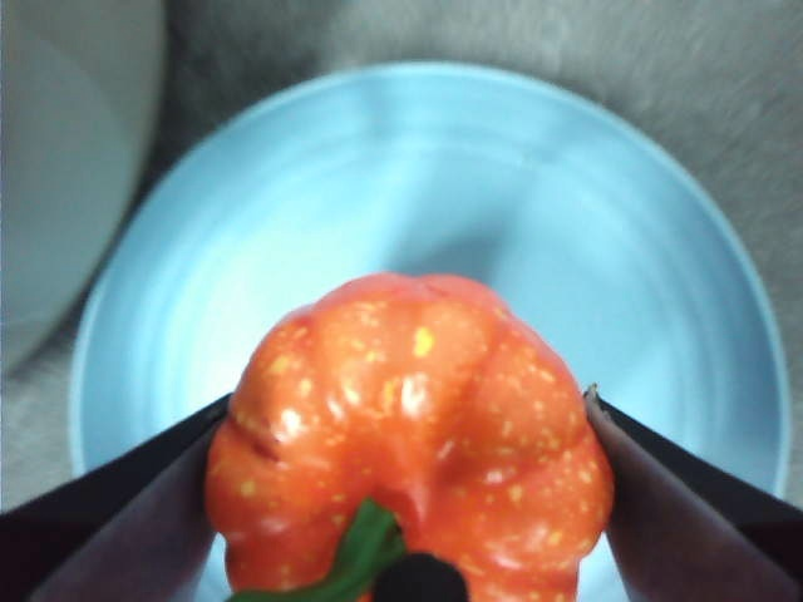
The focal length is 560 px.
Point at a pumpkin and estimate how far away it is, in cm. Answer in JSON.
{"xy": [408, 439], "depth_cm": 8.7}
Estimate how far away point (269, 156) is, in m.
0.17
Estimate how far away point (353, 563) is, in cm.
7.7
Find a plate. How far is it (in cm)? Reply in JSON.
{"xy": [602, 226], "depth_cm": 17.6}
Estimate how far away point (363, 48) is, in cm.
18.8
